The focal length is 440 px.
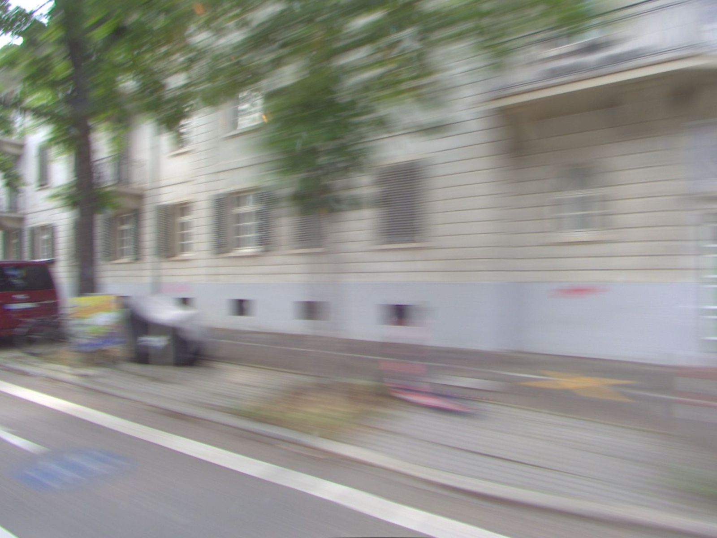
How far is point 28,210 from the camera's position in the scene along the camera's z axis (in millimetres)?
21422

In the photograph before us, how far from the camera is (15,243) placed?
22.7 meters

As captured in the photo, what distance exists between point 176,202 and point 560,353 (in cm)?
1240

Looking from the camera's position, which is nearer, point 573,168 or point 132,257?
point 573,168

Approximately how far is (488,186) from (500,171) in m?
0.34

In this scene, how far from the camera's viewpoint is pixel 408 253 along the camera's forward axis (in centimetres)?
950

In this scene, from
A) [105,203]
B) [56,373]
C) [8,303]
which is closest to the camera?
[56,373]

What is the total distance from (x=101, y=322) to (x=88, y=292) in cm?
70

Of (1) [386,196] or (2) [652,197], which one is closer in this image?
(2) [652,197]

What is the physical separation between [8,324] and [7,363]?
83.3 inches

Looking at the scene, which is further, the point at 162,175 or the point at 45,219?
the point at 45,219

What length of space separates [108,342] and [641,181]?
9.53m

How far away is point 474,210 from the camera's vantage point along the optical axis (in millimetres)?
8614

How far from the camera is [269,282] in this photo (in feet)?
38.9

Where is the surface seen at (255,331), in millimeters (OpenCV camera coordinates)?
(-2730, 1600, 11826)

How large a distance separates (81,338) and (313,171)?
534cm

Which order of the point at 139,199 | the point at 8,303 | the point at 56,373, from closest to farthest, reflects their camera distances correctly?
the point at 56,373 < the point at 8,303 < the point at 139,199

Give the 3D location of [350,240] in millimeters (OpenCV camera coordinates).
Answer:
(-168, -642, 10391)

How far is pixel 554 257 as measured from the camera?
8010 millimetres

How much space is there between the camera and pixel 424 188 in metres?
9.25

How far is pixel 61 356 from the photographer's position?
8.66 m

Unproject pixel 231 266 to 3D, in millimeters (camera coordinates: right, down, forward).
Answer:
(-3642, -52, 12841)

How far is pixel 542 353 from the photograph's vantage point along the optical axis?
26.3 ft
